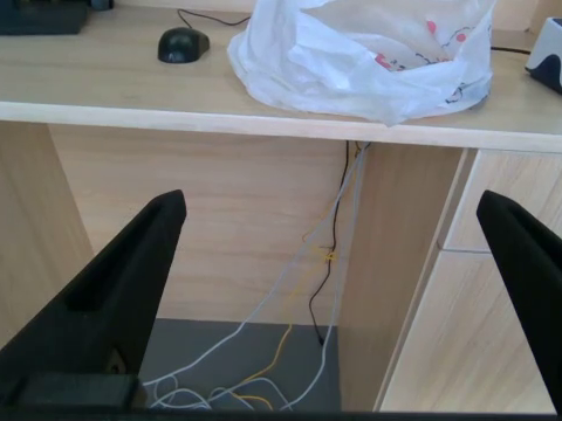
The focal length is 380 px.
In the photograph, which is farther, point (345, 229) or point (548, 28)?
point (345, 229)

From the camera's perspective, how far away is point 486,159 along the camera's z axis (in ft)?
1.206

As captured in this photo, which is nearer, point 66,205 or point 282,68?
point 282,68

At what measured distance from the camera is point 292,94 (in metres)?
0.339

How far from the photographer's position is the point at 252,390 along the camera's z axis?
1140 millimetres

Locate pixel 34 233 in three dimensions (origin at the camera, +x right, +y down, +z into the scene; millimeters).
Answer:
(-562, 53, 922)

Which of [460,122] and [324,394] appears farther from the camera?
[324,394]

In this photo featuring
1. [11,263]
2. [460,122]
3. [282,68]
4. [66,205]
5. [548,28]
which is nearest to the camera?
[282,68]

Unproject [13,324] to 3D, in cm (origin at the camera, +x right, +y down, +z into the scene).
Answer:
(-59.1, 25.4, 89.2)

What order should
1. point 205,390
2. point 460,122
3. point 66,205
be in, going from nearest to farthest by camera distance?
point 460,122 < point 66,205 < point 205,390

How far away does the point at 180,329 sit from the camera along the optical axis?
1294 millimetres

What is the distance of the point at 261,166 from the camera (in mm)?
941

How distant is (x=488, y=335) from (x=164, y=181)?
0.792 m

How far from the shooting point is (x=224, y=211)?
1.038m

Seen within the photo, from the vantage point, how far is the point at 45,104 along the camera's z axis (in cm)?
36.6

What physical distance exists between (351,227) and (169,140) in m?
0.502

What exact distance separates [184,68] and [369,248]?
0.513 m

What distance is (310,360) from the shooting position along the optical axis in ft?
3.917

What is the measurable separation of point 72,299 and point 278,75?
0.293 meters

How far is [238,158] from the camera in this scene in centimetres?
93.4

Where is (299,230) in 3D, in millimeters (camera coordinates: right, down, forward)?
(52, 56, 1050)

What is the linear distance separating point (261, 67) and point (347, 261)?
2.631ft

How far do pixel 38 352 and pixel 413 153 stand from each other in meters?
0.533
